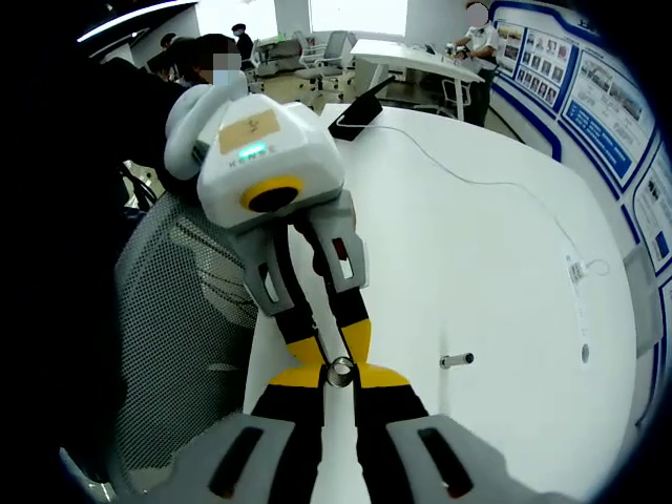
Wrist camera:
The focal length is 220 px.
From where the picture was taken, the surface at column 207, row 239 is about 24.2 cm away.
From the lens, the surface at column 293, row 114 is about 7.6 cm away.
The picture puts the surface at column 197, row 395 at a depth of 20.5 cm.
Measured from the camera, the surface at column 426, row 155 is 41.0 cm away.
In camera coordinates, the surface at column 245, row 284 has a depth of 13.2 cm.
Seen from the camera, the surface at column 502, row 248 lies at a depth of 30.0 cm.
